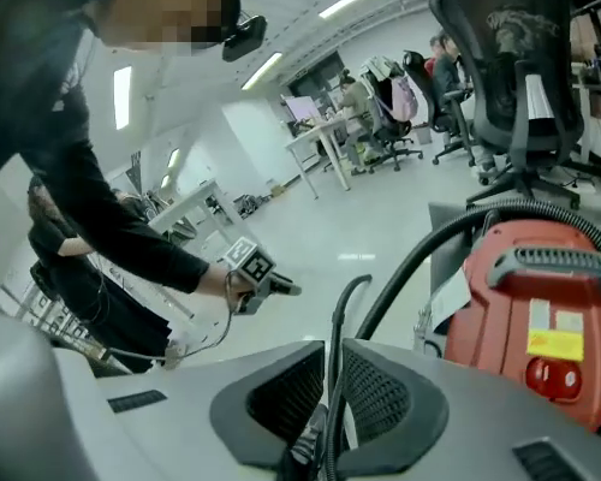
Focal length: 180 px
Query: Taking the spot at pixel (345, 303) as the reference, how far behind it is the spot at pixel (376, 95) in depth? Round it. Tell me briefly.
Result: Something like 0.8 meters.
Query: distance camera the spot at pixel (433, 212)
Round it. Tell me briefly.
Result: It's 0.4 meters away.
Query: Depth-wise, which is further back, the spot at pixel (190, 319) or the spot at pixel (227, 131)? Tell me briefly.
Result: The spot at pixel (227, 131) is the farther one.
Query: What is the distance between the camera and the spot at pixel (259, 142)? Round it. Tell me briefly.
Result: About 4.0 meters.
Query: Depth of the spot at pixel (269, 166) from the viewer? Round it. Tell me briefly.
Result: Close to 4.1 meters.
Query: Let me check the distance from the spot at pixel (259, 142) to the spot at pixel (376, 95). Round it. Tell me briefly.
Result: 3.2 meters or so.
